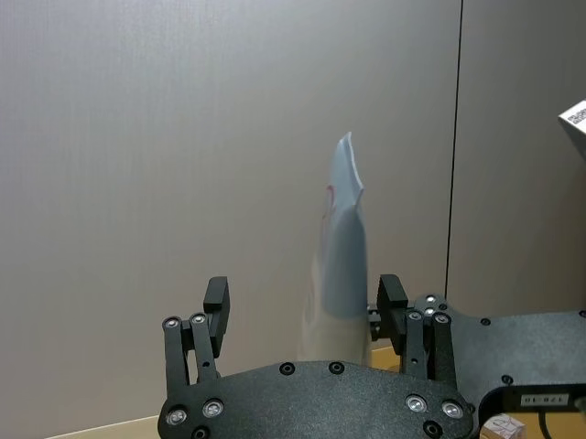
Q1. In this picture, how far from the camera is point (539, 19) in mm?
A1. ~644 mm

Q2. Which sits further from the lens, the tube at pixel (341, 265) or point (127, 45)?
A2. Point (127, 45)

Q3. Of point (340, 289) and point (468, 252), which lies nearer to the camera?
A3. Point (340, 289)

Q4. depth from camera for point (100, 179)
I need it in mm.
A4. ~363 mm

Q5. What's the 3D distance point (16, 304) to the tube at pixel (341, 265) in mm?
A5. ~341 mm

